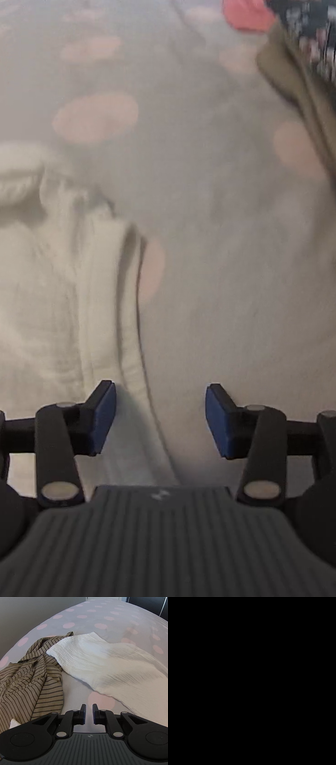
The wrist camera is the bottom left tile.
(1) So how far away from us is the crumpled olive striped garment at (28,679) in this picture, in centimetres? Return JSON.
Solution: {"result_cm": 24.8}
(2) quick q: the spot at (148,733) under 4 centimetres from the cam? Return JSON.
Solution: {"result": false}
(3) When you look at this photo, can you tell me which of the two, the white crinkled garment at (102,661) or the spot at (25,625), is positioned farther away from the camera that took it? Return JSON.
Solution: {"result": "spot at (25,625)"}
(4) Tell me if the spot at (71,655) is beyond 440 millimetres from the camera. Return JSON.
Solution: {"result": false}
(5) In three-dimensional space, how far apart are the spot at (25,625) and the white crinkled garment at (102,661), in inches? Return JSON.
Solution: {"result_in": 50.2}
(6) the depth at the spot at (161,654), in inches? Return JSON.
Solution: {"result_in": 14.4}
